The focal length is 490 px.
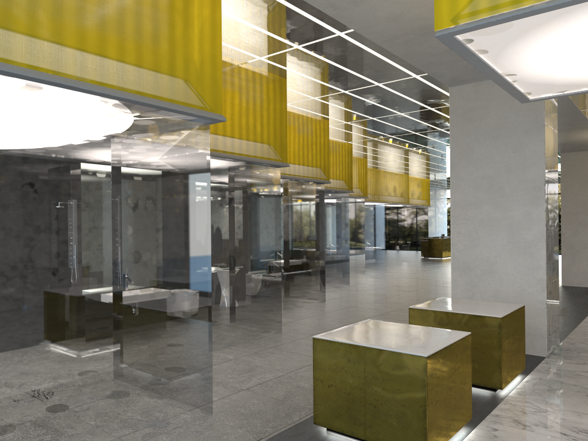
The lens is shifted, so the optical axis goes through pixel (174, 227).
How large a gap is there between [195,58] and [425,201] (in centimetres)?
3487

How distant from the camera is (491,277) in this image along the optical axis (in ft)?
32.0

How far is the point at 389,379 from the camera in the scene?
5211mm

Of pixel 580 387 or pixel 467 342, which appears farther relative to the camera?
pixel 580 387

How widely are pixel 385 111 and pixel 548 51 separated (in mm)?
10483

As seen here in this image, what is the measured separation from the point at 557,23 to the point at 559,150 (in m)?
19.2

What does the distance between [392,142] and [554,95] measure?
14.6m

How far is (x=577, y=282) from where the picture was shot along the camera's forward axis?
64.1ft

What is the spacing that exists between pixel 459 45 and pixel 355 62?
20.2ft

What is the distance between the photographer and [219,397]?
7074 millimetres

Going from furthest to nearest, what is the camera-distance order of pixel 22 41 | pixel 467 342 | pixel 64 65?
pixel 467 342
pixel 64 65
pixel 22 41

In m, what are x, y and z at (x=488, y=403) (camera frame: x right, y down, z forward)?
(4.32, 2.43, 6.76)

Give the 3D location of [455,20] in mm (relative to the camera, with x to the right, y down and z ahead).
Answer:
(2403, -1776, 4192)

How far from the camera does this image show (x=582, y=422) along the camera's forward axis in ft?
20.0

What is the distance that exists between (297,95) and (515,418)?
350 inches

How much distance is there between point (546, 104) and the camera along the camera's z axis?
9226 millimetres

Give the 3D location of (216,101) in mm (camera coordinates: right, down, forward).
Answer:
(542, -1646, 6370)

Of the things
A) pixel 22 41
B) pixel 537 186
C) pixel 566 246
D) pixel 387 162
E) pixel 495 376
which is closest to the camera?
pixel 22 41

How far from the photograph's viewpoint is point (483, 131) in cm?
983

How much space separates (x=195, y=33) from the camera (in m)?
6.10

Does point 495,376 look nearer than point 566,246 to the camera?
Yes

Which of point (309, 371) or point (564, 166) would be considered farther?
point (564, 166)

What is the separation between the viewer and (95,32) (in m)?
5.05
